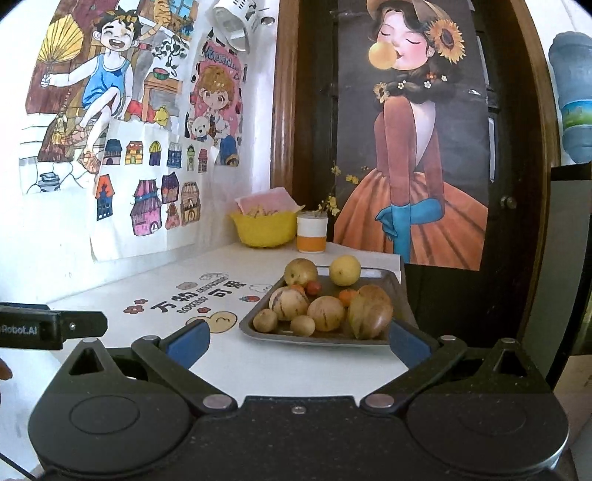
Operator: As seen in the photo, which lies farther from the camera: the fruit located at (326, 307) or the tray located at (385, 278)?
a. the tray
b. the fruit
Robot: a
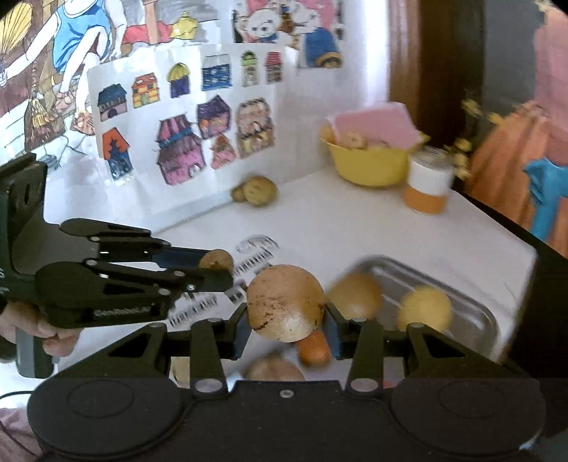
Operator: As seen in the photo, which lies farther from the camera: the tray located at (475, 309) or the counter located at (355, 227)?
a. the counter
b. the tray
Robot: a
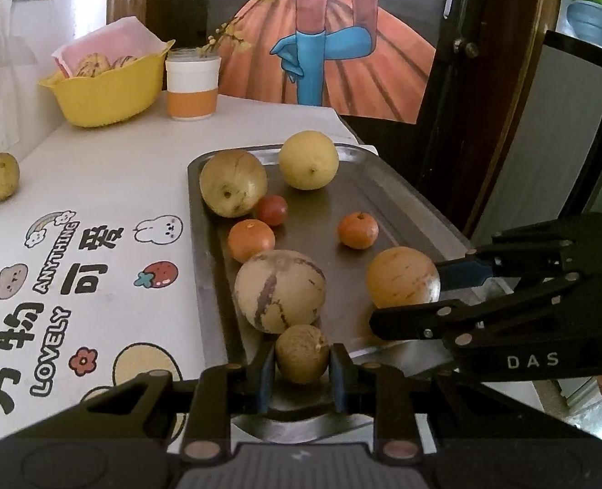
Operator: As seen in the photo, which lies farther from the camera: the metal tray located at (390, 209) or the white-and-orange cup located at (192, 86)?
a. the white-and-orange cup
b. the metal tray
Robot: a
